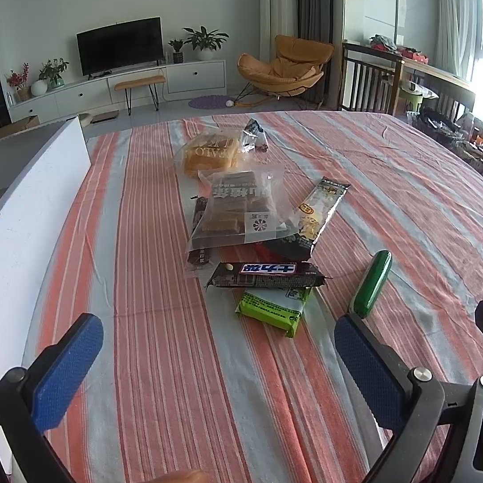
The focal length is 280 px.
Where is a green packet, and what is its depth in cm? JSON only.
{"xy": [278, 308], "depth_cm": 21.7}
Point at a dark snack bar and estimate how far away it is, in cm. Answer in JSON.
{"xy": [296, 274], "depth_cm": 22.3}
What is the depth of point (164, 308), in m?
0.238
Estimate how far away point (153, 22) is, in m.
2.036
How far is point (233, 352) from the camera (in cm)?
20.4
